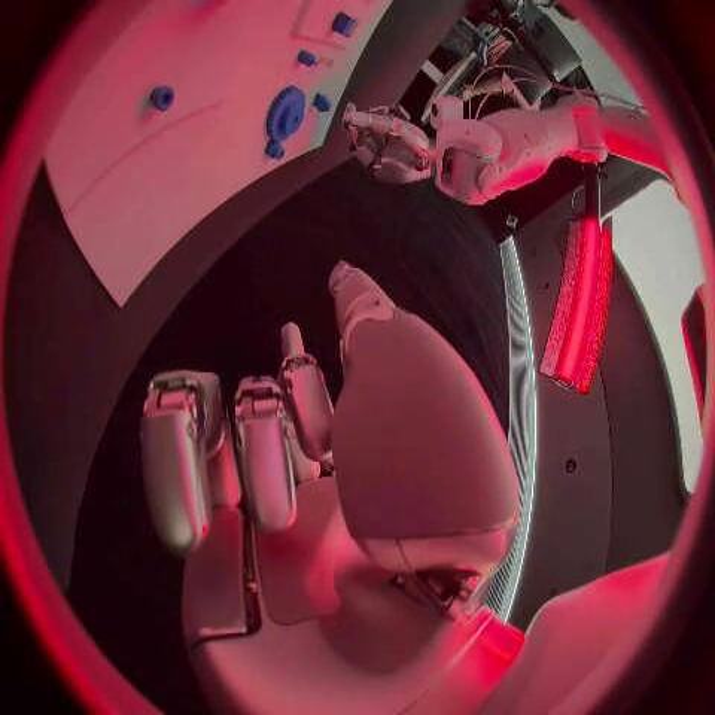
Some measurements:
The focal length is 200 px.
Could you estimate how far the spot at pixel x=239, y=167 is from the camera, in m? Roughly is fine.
0.18 m

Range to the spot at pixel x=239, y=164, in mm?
172 mm

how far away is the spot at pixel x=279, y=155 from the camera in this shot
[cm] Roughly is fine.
20 cm

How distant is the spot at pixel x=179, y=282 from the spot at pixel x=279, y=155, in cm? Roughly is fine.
19 cm

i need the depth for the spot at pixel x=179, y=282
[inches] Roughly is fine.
8 in

